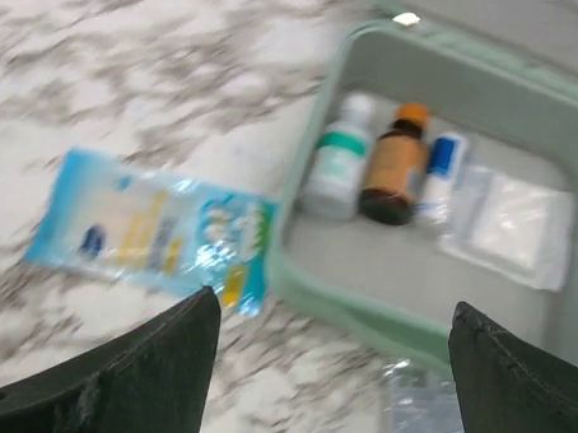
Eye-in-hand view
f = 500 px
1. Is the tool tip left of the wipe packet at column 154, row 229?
No
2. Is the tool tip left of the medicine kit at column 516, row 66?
Yes
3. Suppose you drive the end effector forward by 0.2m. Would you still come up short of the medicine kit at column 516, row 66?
Yes
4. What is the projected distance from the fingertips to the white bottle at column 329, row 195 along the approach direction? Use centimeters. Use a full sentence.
Ignoring sideways offset, the white bottle at column 329, row 195 is ahead of the fingertips along the gripper's pointing direction by 19.0cm.
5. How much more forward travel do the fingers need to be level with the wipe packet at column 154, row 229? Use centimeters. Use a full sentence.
Measured along the approach axis, the fingertips are short of the wipe packet at column 154, row 229 by 17.9cm.
